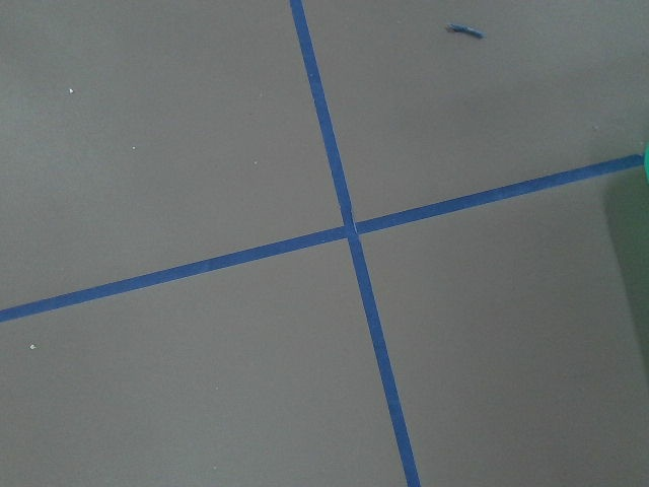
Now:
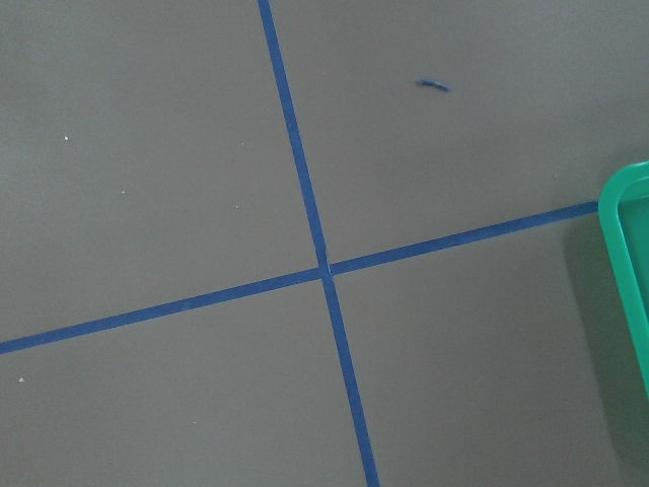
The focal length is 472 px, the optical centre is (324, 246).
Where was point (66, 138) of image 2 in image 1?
[70, 90]
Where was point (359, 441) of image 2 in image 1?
[388, 406]
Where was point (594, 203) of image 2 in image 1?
[638, 156]
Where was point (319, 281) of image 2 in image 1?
[345, 241]
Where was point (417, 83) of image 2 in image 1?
[448, 29]
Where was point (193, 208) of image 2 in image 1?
[209, 164]
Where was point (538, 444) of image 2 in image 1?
[574, 408]
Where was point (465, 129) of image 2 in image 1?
[501, 77]
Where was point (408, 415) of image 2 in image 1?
[438, 379]
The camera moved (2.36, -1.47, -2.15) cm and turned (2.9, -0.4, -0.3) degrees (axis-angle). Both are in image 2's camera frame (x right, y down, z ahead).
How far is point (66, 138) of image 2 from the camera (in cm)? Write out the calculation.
Same point in image 1: (70, 90)
Lens distortion: small
With the camera's turn undone = (70, 90) rotated by (-2.9, 0.4, 0.3) degrees = (79, 115)
Disparity in y = 115 - 138 = -23 px
Pixels from centre = 115 - 246 = -131 px
Depth = (focal length * move down - pixels from centre * move ahead) / disparity = (472 * (-1.47) - (-131) * (-2.15)) / (-23) = (-693.84 - 281.65) / (-23) = -975.49 / (-23) = 42.4 cm
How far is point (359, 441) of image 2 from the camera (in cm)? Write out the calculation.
Same point in image 1: (388, 406)
Lens distortion: small
With the camera's turn undone = (388, 406) rotated by (-2.9, 0.4, 0.3) degrees = (392, 434)
Disparity in x = 392 - 359 = 33 px
Pixels from centre = 392 - 324 = 68 px
Depth = (focal length * move right - pixels from centre * move ahead) / disparity = (472 * 2.36 - 68 * (-2.15)) / 33 = (1113.92 - (-146.2)) / 33 = 1260.12 / 33 = 38.2 cm
